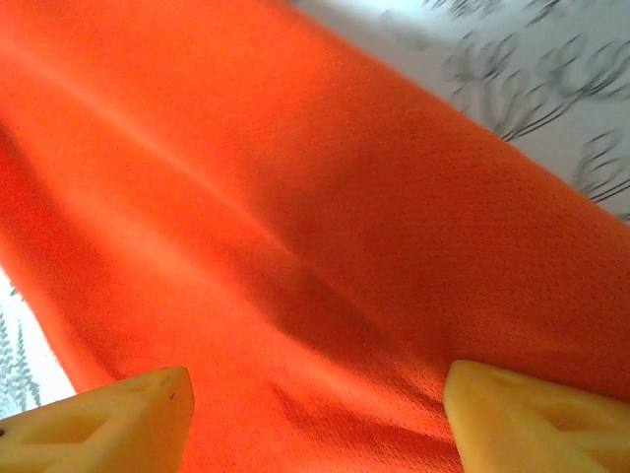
Which way and how far, horizontally and vertically, to line the fingers up with the orange cloth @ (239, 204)? [cm] Answer: Left: 2.4 cm, up: 3.3 cm
In gripper-forward terms, how far away is the orange cloth from the tips? [cm] Answer: 3.6 cm
